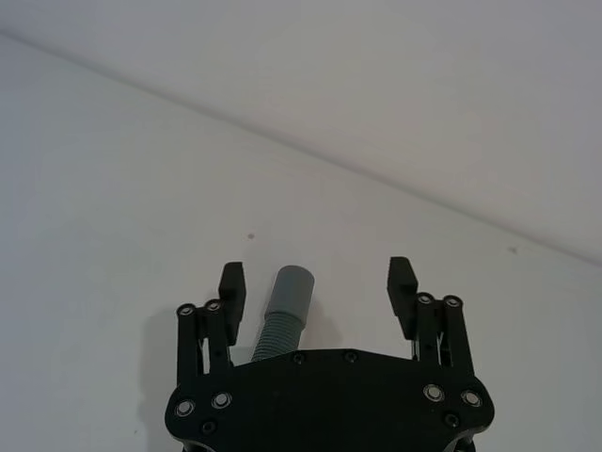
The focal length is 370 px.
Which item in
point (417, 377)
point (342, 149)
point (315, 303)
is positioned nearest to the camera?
point (417, 377)

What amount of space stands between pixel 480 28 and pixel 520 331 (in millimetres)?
261

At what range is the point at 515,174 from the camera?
380 millimetres

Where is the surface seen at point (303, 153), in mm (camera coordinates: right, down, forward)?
(1, -85, 439)

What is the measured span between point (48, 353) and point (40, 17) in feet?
1.43

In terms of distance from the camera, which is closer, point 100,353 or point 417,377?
point 417,377

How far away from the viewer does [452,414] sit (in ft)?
0.33

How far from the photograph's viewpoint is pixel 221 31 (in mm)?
389

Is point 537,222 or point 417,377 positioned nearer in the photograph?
point 417,377

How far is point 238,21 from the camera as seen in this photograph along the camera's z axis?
0.38 metres

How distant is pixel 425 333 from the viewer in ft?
0.46

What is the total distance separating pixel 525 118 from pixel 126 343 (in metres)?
0.38

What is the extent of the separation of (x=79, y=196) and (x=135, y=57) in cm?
22.3

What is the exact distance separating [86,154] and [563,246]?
509mm

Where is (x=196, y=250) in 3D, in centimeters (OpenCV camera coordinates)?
(-8.9, 2.1, 31.0)

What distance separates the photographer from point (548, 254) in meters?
0.40

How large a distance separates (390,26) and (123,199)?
0.29 m

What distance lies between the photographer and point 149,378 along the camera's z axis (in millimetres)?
228

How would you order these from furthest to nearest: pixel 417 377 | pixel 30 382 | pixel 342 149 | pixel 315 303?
1. pixel 342 149
2. pixel 315 303
3. pixel 30 382
4. pixel 417 377

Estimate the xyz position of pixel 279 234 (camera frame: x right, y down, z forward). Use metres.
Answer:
(-0.021, 0.007, 0.345)

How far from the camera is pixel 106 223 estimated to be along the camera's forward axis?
12.06 inches

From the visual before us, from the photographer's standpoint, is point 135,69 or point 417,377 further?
point 135,69

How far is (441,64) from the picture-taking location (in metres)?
0.34
